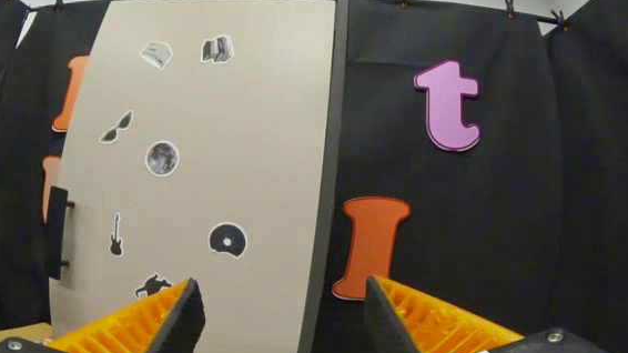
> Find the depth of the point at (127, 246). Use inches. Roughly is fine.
Looks like 17 in.
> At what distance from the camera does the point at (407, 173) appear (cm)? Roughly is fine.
I'd say 94 cm.
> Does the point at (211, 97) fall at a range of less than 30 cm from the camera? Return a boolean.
False
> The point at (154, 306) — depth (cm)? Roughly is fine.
The depth is 12 cm.
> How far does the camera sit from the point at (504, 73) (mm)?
Maybe 1005 mm.
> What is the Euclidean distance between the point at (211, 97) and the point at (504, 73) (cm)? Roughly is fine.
The distance is about 97 cm.
